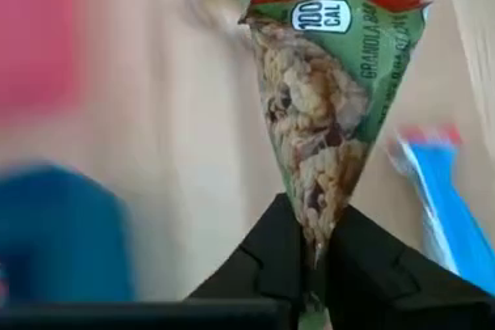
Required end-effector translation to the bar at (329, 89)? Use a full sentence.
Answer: The move that takes the tool tip to the bar at (329, 89), in its own frame, is 3mm right, 35mm up and 16mm back.
